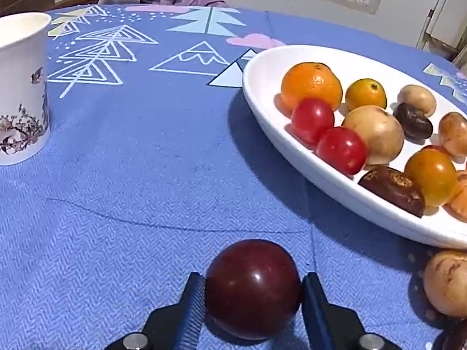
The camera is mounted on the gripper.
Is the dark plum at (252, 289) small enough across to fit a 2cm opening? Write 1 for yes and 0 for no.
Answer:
0
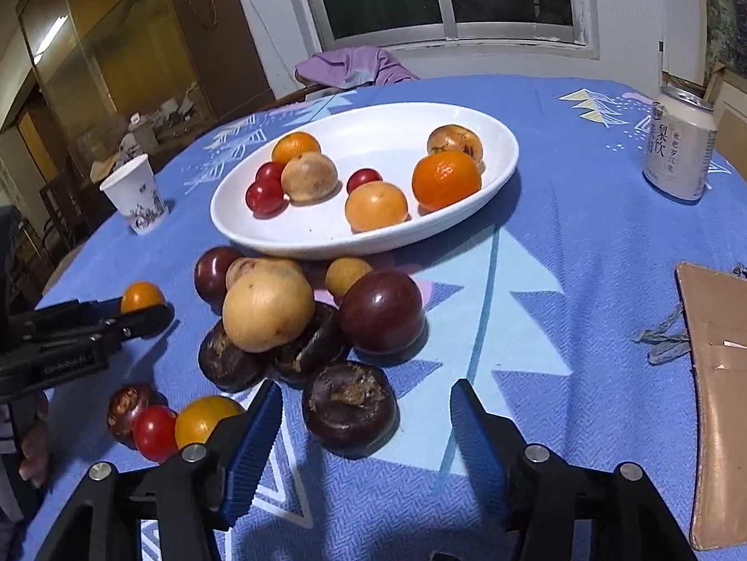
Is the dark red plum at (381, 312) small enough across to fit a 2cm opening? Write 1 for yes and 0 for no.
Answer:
0
